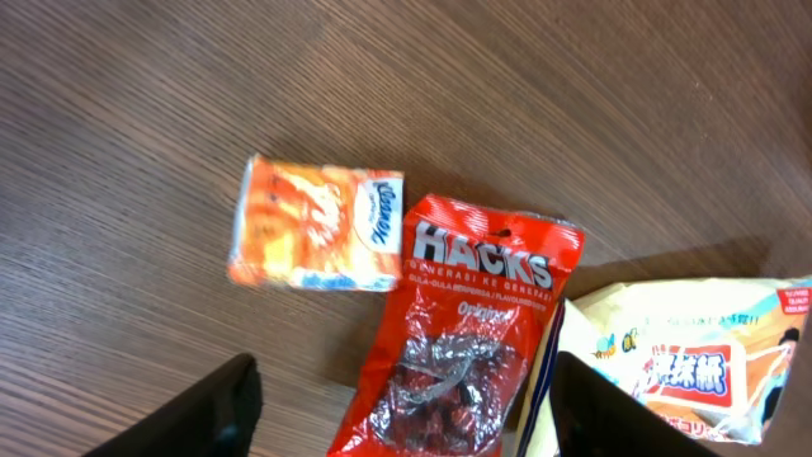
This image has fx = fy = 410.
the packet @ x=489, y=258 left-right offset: right 1.7 inches
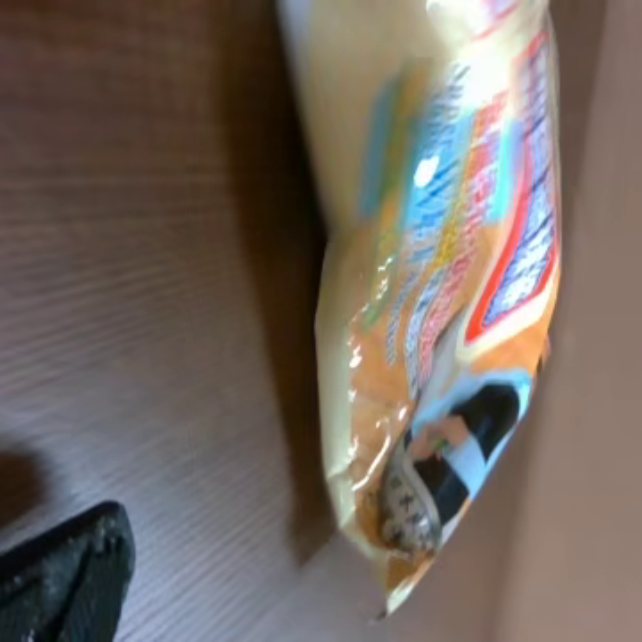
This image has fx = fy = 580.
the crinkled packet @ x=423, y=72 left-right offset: right 0.1 inches
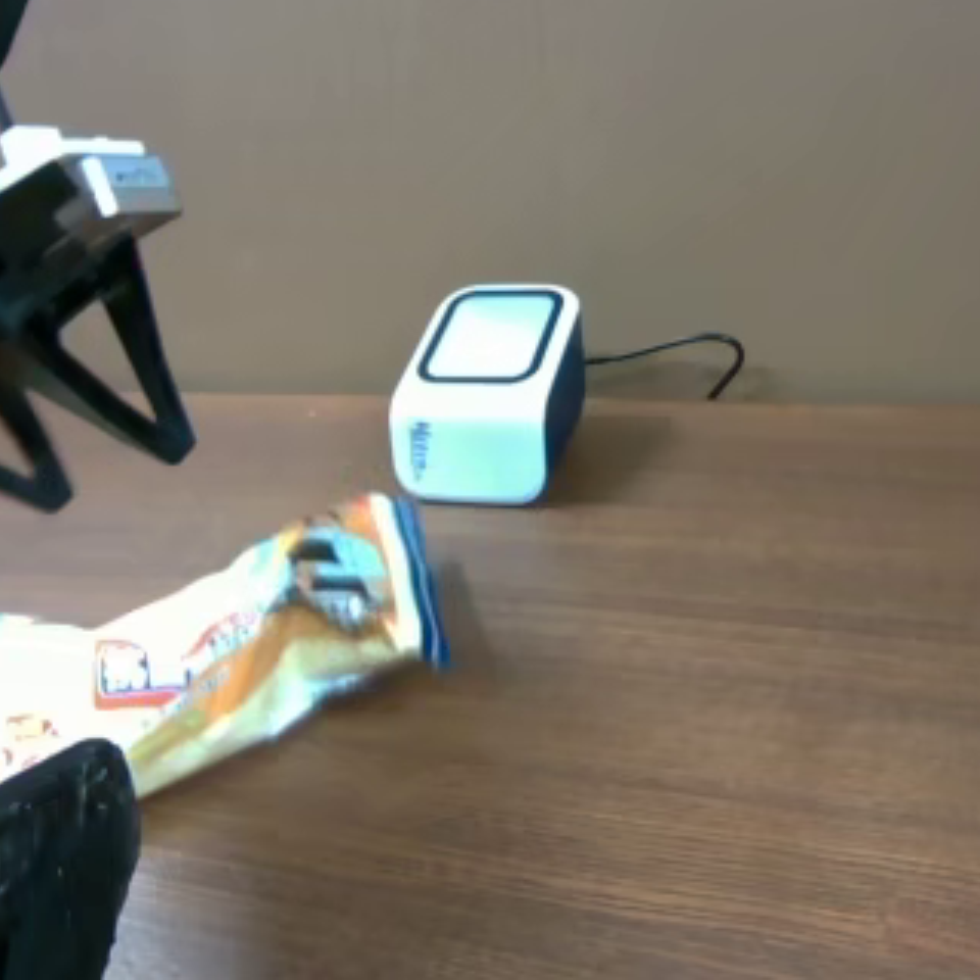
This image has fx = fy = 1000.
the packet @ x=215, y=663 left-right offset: left 5.7 inches
